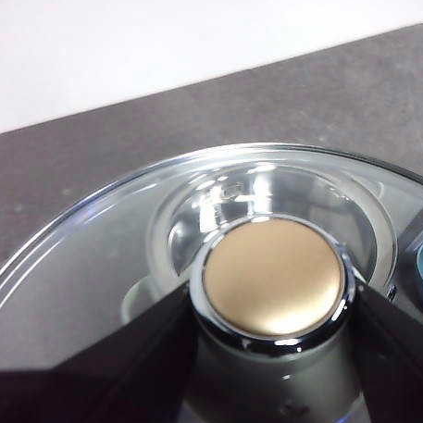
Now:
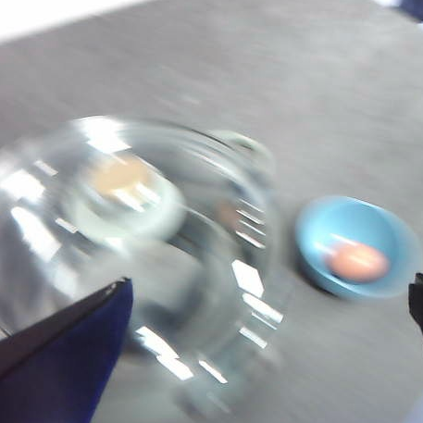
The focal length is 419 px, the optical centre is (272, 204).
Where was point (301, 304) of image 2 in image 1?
hidden
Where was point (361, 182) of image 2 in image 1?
out of view
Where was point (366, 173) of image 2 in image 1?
out of view
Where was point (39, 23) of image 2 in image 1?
[206, 75]
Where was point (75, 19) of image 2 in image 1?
[233, 73]
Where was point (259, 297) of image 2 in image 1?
hidden
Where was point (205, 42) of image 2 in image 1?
[338, 92]
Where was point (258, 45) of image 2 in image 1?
[386, 96]
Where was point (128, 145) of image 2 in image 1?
[273, 165]
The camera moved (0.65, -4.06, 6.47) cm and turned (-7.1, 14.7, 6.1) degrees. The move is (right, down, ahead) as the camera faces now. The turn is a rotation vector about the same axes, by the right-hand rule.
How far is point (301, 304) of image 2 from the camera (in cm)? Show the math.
Match in image 1: hidden, so can't triangulate
Depth ~ 45.1 cm
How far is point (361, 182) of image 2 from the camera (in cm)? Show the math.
Match in image 1: out of view, so can't triangulate
Depth ~ 57.7 cm
